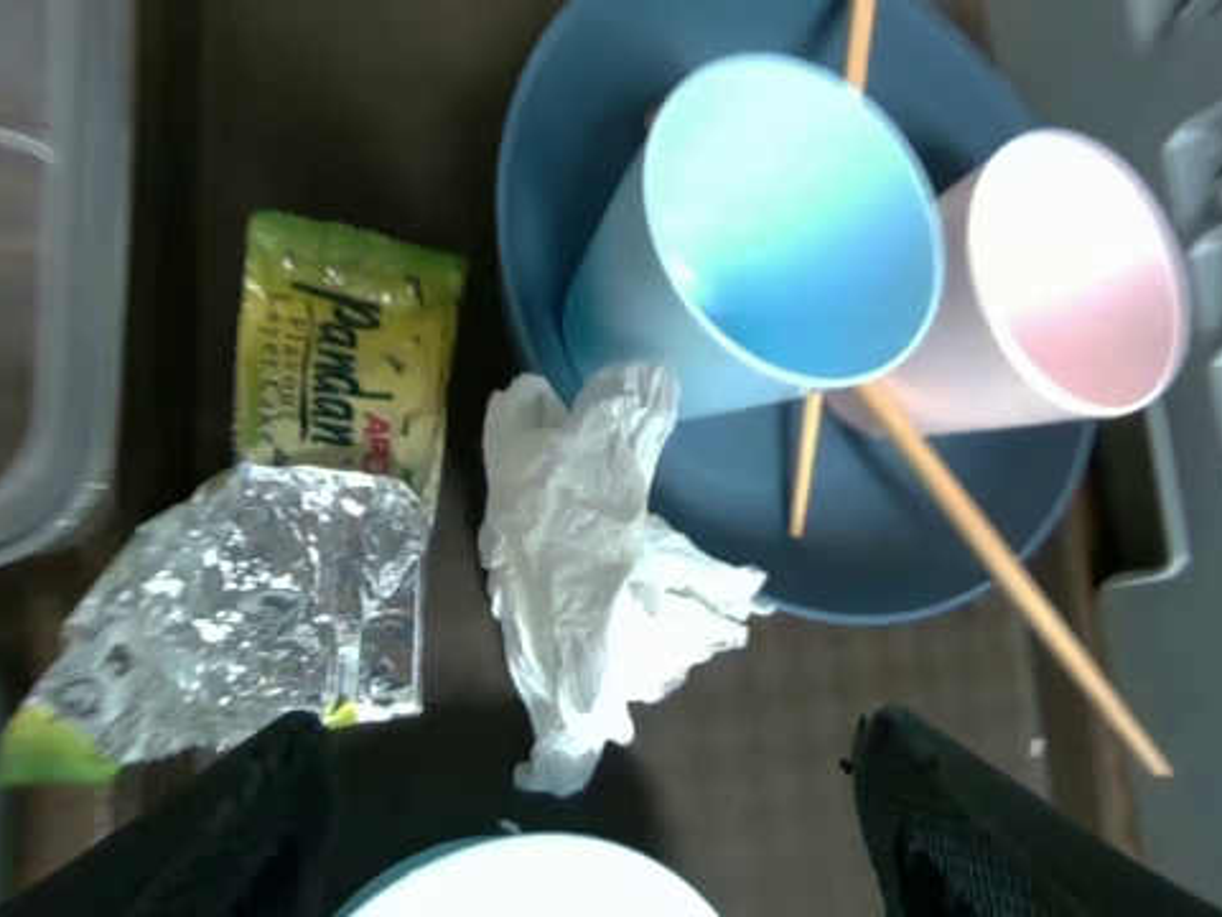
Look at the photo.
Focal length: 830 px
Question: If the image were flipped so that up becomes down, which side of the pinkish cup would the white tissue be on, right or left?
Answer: Left

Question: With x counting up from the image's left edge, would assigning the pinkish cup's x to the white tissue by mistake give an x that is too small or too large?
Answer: Too large

